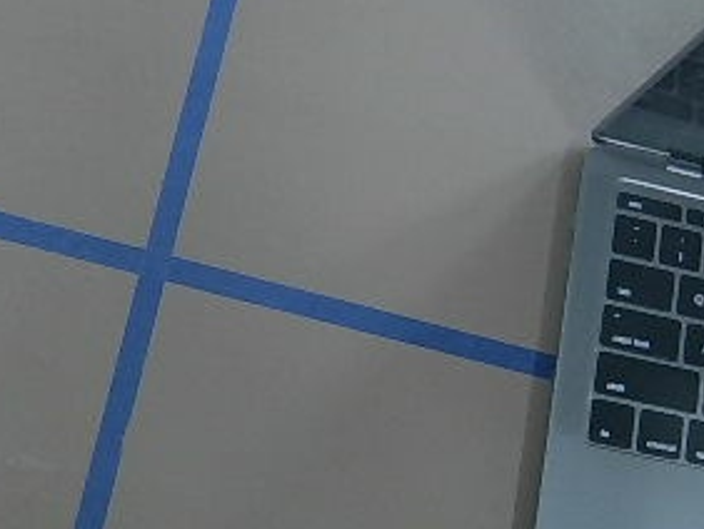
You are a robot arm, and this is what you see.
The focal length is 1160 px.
8 inches — is the spot at (273, 325) closer than that to the camera? Answer yes or no.
Answer:
no
30 inches — is the spot at (692, 56) closer than that to the camera? Answer yes or no.
Answer:
yes
20 inches — is the spot at (176, 270) closer than that to the camera? Answer yes or no.
Answer:
yes
